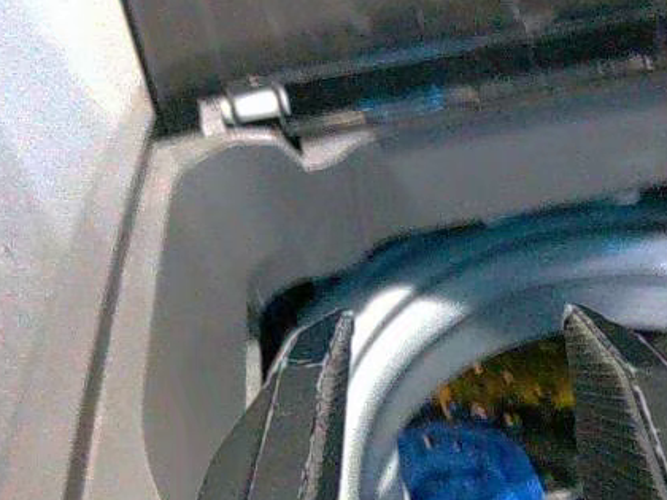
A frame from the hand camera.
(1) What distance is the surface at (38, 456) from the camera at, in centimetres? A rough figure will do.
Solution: 16 centimetres
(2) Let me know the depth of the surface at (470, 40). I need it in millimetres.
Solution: 331 millimetres
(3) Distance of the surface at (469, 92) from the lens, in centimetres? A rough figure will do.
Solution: 33 centimetres
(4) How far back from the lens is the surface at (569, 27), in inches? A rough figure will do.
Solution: 13 inches
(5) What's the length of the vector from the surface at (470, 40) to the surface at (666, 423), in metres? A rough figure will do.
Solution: 0.29 metres
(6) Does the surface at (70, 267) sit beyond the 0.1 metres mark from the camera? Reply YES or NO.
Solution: YES
